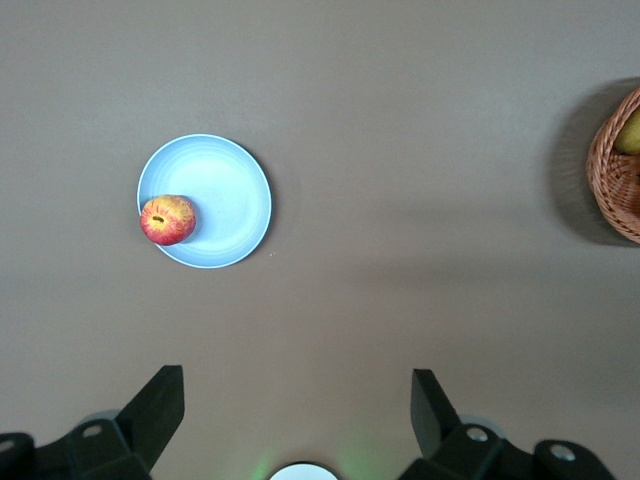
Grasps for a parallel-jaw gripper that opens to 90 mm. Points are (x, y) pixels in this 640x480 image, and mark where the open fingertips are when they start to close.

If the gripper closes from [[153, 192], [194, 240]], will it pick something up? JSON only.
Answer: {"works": true}

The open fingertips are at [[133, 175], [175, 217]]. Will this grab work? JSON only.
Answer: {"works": false, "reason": "finger_hits_object"}

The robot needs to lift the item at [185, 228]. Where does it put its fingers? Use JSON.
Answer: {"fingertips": [[158, 189], [184, 246]]}

